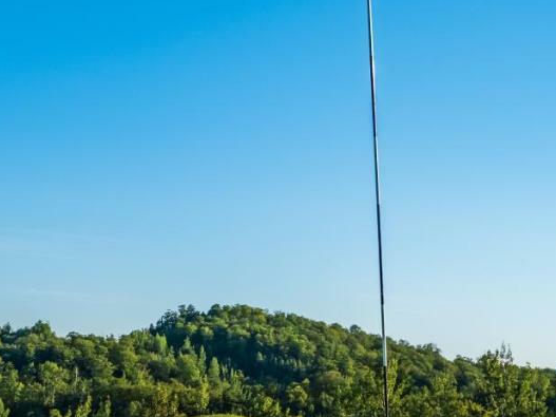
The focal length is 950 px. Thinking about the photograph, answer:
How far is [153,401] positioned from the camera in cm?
7240

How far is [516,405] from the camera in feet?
214

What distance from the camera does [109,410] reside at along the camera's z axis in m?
72.8

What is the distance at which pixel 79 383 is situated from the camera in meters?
77.7

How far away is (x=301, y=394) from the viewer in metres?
76.6

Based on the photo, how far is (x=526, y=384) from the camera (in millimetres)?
66110

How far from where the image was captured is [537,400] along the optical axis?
7208cm

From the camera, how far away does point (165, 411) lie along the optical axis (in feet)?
234

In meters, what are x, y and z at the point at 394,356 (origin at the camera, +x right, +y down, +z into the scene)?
(8.81, 11.48, 75.53)

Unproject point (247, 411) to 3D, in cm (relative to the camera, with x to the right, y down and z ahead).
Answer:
(-258, 1667, 7842)

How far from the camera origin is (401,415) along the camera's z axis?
6335cm
